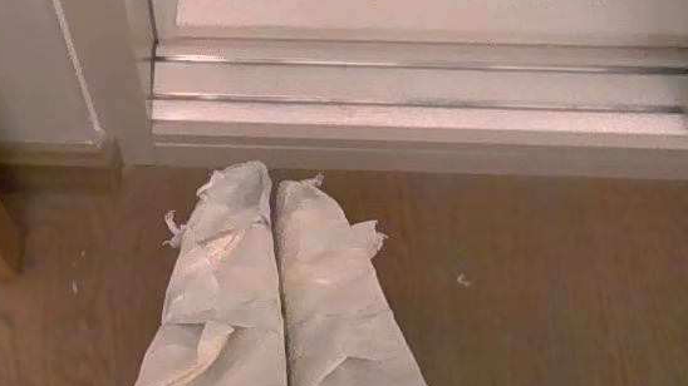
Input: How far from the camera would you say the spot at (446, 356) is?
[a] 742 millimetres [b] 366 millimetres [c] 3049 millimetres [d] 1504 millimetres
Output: [a]
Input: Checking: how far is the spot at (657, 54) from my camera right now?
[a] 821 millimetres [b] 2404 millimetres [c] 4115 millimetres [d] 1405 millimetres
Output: [a]
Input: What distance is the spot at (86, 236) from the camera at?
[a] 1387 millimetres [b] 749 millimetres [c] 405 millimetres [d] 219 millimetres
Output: [b]
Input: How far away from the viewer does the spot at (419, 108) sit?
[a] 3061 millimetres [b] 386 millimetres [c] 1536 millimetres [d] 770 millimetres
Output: [d]
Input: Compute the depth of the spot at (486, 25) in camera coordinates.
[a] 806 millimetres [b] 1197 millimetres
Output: [a]
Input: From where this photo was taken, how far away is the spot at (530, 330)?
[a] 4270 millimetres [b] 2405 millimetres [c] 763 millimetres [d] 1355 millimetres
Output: [c]
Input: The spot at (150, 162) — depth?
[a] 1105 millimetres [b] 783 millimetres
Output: [b]
